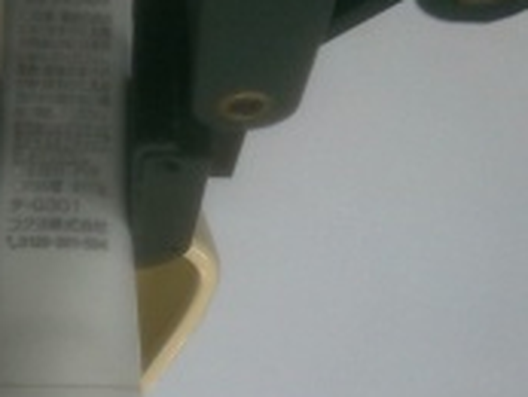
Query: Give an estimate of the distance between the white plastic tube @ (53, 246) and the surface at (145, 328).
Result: Roughly 102 mm in a straight line.
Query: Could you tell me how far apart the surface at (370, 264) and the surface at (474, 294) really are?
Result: Estimated: 70 mm.
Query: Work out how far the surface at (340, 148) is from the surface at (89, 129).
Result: Close to 212 mm.
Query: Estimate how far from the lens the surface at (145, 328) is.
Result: About 178 mm.
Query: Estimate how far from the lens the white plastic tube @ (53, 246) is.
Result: Roughly 80 mm.
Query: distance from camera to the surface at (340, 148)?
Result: Maybe 290 mm.
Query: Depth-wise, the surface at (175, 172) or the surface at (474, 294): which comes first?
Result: the surface at (175, 172)
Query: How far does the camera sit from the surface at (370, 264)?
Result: Its depth is about 336 mm.
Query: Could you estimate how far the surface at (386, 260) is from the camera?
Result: Approximately 338 mm.
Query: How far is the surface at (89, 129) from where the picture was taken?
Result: Depth: 85 mm.
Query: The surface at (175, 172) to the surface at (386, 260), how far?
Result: They're about 272 mm apart.
